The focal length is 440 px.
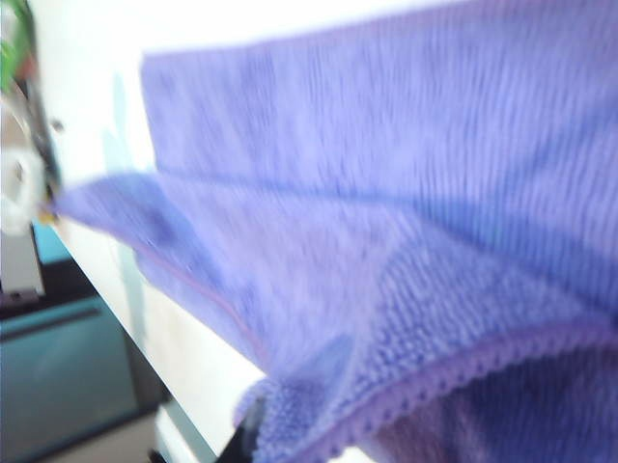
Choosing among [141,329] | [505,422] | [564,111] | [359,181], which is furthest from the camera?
[141,329]

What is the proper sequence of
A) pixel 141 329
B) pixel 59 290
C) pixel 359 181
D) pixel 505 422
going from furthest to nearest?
pixel 59 290
pixel 141 329
pixel 359 181
pixel 505 422

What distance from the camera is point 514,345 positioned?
0.087 meters

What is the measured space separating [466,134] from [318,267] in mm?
71

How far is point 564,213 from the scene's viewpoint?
0.297 ft

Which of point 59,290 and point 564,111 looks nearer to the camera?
point 564,111

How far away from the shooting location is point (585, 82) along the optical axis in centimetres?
8.2

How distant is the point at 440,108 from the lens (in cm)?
10.8

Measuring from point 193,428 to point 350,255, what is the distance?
380mm

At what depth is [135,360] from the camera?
3506mm

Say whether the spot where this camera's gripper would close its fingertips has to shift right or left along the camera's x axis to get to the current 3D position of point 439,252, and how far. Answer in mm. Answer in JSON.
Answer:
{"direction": "right", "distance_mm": 40}

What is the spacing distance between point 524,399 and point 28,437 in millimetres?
3900

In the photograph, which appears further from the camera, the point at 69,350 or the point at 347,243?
the point at 69,350

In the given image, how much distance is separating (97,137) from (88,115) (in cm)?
2.9

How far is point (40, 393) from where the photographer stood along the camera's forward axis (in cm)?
310.1

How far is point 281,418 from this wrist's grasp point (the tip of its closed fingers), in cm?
0.9

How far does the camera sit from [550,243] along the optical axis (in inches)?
3.69

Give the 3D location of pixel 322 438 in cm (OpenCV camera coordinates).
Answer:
(0.1, 3.8, 8.1)

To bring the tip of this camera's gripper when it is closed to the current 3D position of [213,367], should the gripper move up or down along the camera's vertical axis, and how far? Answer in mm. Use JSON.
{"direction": "down", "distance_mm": 54}

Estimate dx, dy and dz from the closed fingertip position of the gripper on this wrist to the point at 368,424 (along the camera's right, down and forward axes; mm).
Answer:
(19, -1, -14)

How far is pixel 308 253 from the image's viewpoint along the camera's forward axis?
0.519ft

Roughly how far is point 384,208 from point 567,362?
2.28 inches

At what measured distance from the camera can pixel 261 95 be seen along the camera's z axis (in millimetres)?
167

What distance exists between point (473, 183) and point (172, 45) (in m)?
0.197

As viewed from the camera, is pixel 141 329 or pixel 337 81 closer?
pixel 337 81

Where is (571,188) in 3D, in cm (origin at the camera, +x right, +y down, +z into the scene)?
(5.1, -0.8, 8.8)

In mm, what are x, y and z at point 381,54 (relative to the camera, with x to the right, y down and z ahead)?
(19, -49, 122)
